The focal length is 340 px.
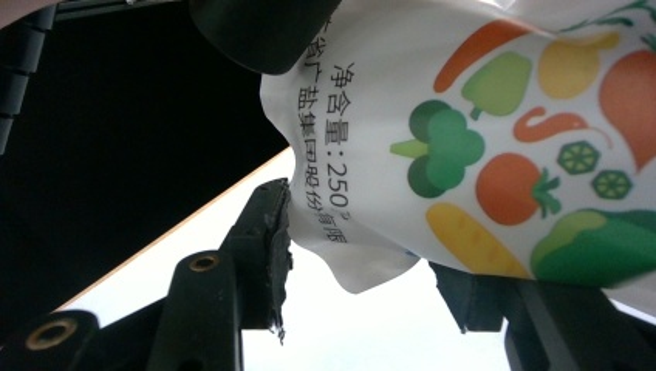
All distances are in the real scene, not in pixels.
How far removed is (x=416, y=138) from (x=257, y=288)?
4.8cm

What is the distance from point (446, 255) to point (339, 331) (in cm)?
18.0

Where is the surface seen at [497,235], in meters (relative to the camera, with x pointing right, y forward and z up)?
(0.032, 0.063, -0.010)

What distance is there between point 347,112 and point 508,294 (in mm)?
51

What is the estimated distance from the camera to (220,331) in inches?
2.07

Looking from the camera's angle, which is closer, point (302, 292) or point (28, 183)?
point (302, 292)

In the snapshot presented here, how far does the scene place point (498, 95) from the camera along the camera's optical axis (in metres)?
0.06

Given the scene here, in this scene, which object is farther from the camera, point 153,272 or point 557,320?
point 153,272

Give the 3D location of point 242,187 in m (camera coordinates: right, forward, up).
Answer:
(-0.123, 0.486, -0.004)

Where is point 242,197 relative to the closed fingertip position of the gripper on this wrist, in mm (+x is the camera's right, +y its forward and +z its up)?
(-125, 345, -10)

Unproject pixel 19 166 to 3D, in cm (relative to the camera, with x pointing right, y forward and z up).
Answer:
(-56.8, 61.5, 3.5)

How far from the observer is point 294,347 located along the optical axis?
8.91 inches

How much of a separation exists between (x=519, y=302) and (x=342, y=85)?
5.7cm

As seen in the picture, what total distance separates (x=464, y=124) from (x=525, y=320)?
0.04 meters

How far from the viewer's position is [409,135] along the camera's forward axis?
0.07 metres

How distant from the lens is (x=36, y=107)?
2.099 feet

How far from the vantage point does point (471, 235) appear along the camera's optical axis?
0.07 m

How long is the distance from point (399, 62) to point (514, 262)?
0.04 meters

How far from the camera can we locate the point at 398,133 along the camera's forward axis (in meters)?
0.07

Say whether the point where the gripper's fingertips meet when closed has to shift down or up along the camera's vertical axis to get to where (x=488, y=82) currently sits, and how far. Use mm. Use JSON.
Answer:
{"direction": "up", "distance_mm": 24}

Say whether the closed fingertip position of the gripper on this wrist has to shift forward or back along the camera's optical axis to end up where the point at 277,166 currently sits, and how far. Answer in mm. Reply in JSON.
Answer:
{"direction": "forward", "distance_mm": 413}

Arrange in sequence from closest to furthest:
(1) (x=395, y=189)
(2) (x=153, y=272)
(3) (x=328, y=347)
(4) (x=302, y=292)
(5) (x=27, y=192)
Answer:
1. (1) (x=395, y=189)
2. (3) (x=328, y=347)
3. (4) (x=302, y=292)
4. (2) (x=153, y=272)
5. (5) (x=27, y=192)

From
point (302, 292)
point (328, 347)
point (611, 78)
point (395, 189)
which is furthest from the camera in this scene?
point (302, 292)

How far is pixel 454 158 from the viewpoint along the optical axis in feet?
0.20

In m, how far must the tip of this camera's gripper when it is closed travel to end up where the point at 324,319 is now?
0.16

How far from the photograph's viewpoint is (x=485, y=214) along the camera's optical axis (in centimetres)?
6.3

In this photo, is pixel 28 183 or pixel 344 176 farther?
pixel 28 183
